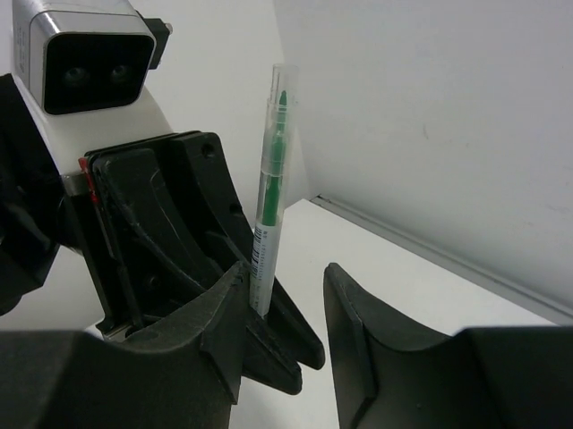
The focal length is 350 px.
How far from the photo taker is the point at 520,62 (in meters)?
0.436

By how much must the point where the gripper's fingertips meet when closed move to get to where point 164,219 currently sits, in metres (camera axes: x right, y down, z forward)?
(-0.052, -0.022, 0.000)

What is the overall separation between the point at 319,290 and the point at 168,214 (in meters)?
0.497

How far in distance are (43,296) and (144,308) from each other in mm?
692

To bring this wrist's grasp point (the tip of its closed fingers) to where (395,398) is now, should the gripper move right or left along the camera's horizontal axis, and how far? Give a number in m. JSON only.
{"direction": "right", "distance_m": 0.019}

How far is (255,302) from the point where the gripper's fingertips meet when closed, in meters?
0.018

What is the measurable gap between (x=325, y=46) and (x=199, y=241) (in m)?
0.632

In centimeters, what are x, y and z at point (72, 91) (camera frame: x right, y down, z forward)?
(-8.9, -5.1, 14.2)

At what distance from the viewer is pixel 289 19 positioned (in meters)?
0.731

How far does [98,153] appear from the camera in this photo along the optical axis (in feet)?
0.485

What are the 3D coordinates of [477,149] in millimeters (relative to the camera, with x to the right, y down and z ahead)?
(286, -103, 536)

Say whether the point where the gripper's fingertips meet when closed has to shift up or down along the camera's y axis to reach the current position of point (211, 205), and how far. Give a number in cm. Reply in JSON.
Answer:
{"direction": "up", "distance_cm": 2.9}

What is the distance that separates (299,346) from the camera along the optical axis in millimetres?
155

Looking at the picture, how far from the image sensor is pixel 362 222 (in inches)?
31.08

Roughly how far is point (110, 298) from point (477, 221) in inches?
23.27

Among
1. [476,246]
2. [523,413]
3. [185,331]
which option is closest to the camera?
[523,413]

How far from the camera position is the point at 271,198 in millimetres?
119

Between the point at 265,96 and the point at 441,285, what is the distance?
55.4 centimetres

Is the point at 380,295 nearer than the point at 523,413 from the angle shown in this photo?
No

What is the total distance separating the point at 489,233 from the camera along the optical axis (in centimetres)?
58.9

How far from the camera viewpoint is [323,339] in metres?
0.537

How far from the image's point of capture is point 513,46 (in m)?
0.435

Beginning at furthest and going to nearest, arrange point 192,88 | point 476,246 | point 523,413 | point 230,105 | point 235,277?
point 230,105, point 192,88, point 476,246, point 235,277, point 523,413

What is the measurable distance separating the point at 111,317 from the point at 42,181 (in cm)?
9.0

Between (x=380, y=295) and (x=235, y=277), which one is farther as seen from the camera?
(x=380, y=295)

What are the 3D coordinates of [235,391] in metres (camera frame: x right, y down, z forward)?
(-0.017, 0.055, 0.111)

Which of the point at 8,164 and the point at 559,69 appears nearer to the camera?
the point at 8,164
